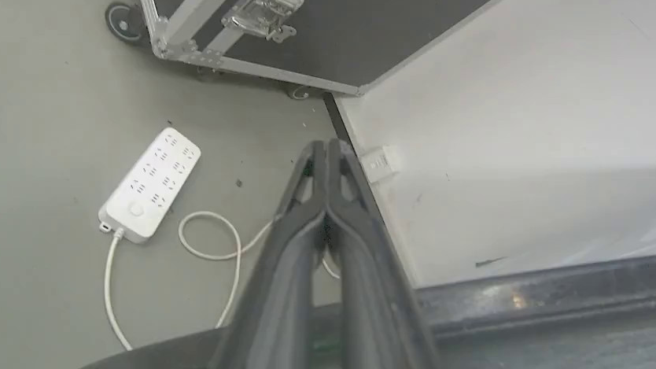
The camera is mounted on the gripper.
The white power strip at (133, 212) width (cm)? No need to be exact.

10

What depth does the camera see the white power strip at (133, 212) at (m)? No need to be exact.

0.69

